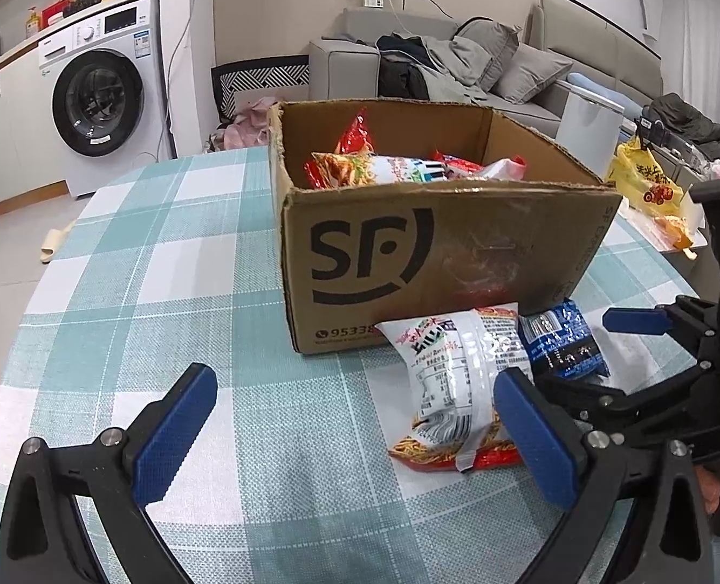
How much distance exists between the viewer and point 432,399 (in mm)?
136

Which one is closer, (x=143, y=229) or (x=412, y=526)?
(x=412, y=526)

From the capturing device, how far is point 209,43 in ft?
3.975

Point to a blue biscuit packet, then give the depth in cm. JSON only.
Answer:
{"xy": [563, 343], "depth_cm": 16.7}

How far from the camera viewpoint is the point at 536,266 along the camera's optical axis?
17.2 centimetres

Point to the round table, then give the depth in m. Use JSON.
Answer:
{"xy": [148, 268], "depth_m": 0.236}

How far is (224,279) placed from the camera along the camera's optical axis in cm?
23.3

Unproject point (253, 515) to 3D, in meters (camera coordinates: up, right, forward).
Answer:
(-0.106, -0.049, 0.124)

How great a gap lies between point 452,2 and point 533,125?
0.991 meters

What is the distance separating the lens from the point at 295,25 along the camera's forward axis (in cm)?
135.6

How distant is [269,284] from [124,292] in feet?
0.401

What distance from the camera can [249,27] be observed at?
131.2cm

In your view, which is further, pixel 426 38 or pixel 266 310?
pixel 426 38

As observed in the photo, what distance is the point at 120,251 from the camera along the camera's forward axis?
0.249 metres

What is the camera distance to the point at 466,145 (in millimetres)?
269

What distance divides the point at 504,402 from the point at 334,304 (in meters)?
0.089

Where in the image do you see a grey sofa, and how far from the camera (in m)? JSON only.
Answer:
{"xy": [344, 71], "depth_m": 0.956}

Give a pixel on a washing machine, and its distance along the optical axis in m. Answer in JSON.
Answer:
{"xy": [100, 101], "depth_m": 0.964}

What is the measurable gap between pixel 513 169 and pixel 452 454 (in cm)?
17.1

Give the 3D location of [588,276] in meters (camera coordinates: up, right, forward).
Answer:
(0.011, 0.214, 0.256)

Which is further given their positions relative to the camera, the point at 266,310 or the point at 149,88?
the point at 149,88

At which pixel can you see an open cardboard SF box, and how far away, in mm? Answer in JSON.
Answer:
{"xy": [418, 251], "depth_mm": 144}

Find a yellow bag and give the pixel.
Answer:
[644,187]
